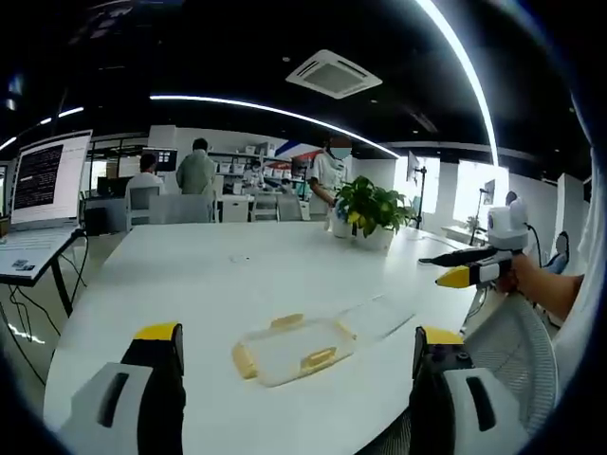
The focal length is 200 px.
I need to know if the surface at (198, 352) is closer than 0.1 m to the camera.
(A) No
(B) Yes
Answer: (A) No
Measure how far the surface at (365, 313) and the surface at (199, 355) are from each other.
(A) 0.340 m
(B) 1.033 m
(C) 0.593 m
Answer: (A) 0.340 m
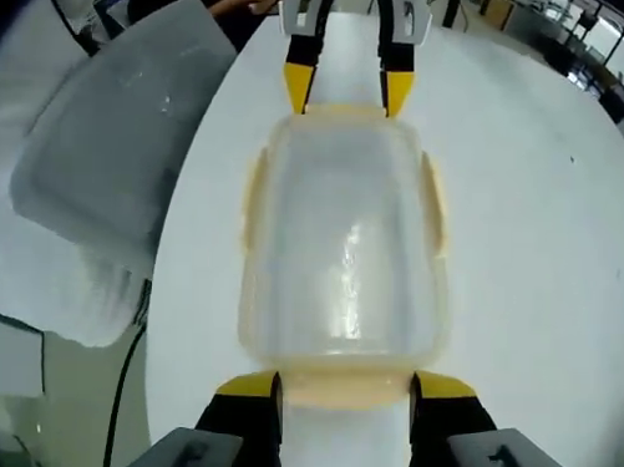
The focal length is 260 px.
I need to know if the surface at (206, 142) is closer than 0.2 m to the camera.
(A) Yes
(B) No
Answer: (B) No
Measure how far the surface at (226, 213) and the surface at (487, 254) are from each other.
(A) 0.254 m
(B) 0.155 m
Answer: (A) 0.254 m
